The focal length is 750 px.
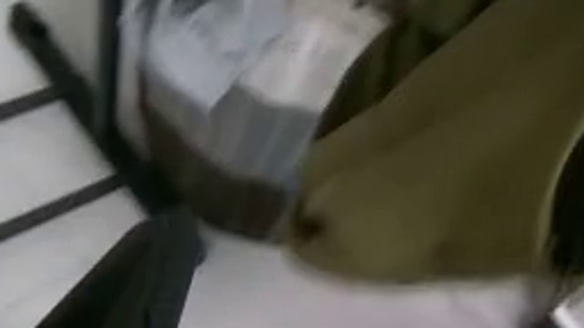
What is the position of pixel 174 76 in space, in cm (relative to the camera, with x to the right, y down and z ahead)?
(-8.6, -6.6, 60.0)

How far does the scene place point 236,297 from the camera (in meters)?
0.921

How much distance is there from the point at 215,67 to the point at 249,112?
4.12 inches

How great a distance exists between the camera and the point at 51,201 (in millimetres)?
932

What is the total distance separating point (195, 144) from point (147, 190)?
0.168m

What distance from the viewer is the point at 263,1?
57.2 centimetres

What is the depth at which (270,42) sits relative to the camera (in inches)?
23.95

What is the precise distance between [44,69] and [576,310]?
73.5 centimetres

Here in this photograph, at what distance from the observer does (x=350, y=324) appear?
936 mm

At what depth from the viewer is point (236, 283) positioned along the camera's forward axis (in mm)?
930

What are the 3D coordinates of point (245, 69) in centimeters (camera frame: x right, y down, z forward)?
(-3.4, -7.6, 63.2)

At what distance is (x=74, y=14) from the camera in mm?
1083

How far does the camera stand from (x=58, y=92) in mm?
986

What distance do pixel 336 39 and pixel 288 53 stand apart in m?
0.044

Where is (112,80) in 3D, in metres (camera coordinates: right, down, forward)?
(-0.190, -0.089, 0.872)

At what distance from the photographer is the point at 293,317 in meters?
0.924
